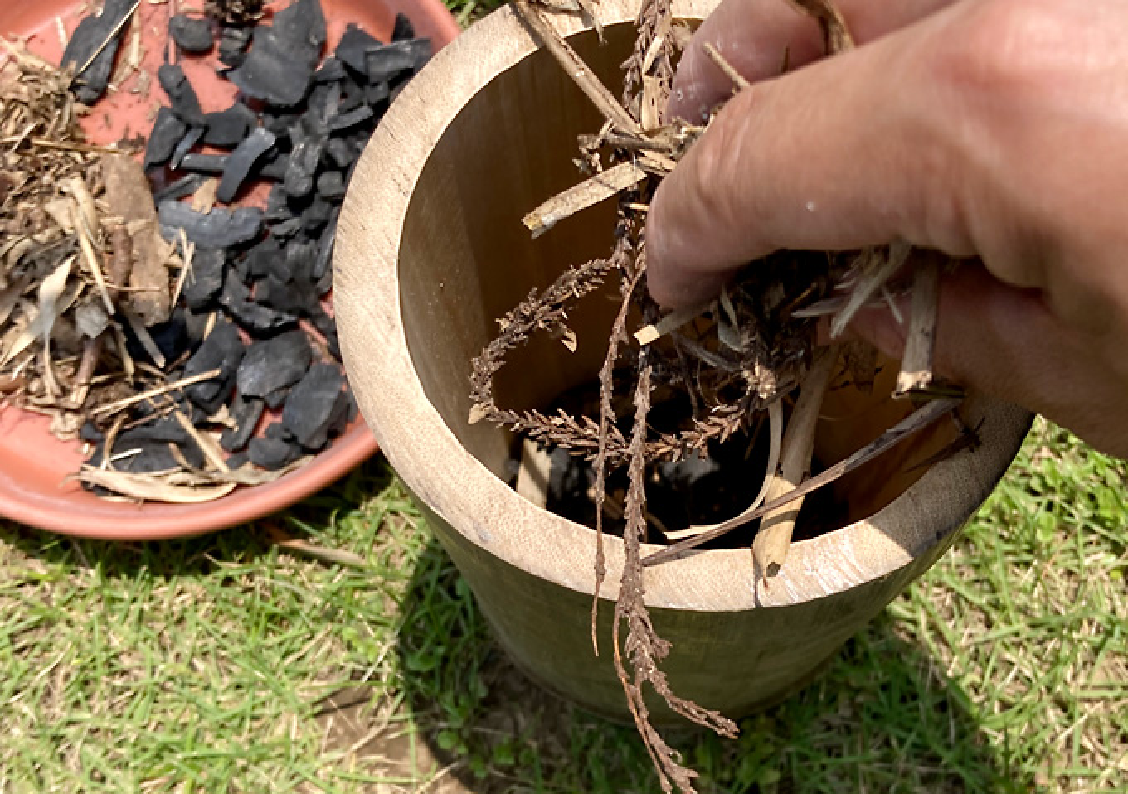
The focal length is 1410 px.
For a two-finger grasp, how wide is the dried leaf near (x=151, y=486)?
I'd say 1 cm.
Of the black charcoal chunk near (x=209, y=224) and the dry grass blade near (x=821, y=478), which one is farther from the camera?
The black charcoal chunk is farther.
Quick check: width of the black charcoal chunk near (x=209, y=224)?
Maybe 2 cm.
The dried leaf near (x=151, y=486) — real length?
I'd say 6 cm.
